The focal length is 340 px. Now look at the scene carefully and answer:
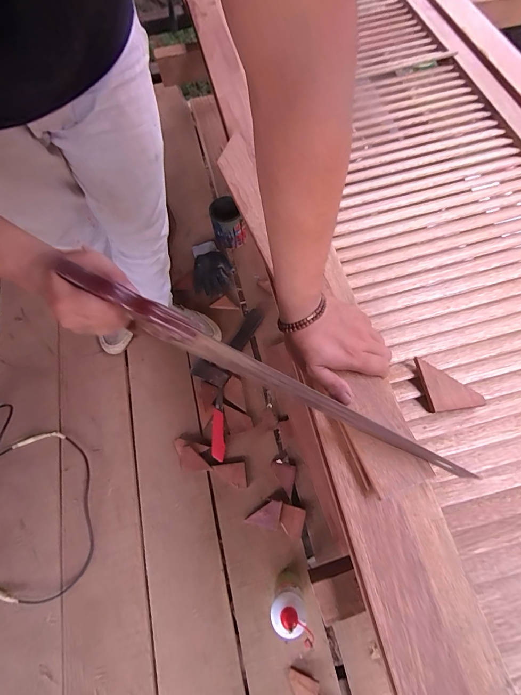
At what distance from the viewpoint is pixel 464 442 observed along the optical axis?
408mm

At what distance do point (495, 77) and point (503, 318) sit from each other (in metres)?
0.51

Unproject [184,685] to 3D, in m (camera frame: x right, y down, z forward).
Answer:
(-0.155, 0.687, 0.683)

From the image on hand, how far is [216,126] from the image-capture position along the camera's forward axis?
1.38 meters

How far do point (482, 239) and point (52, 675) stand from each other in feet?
3.84

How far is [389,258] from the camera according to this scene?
0.53 m

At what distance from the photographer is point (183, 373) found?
0.99 meters

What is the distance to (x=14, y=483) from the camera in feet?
2.89

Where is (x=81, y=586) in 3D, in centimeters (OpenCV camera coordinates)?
(-41.1, 54.7, 76.9)

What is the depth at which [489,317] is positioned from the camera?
47.5 cm

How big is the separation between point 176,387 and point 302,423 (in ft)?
1.24

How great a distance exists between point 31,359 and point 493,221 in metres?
1.21

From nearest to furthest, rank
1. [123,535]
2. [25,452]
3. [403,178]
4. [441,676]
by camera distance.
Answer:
[441,676] → [403,178] → [123,535] → [25,452]

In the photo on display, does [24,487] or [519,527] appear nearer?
[519,527]

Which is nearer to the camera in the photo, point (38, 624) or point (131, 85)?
point (131, 85)

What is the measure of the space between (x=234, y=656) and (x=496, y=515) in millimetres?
640

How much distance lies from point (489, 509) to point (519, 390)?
15.5 cm

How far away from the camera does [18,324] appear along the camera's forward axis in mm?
1088

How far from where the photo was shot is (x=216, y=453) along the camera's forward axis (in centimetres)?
87.7

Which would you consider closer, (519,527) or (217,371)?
(519,527)

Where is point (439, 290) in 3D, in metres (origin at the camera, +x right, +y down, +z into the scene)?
(0.264, -0.085, 0.496)

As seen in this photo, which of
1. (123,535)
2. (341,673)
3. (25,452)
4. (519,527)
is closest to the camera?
(519,527)

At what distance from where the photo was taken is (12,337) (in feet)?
3.51
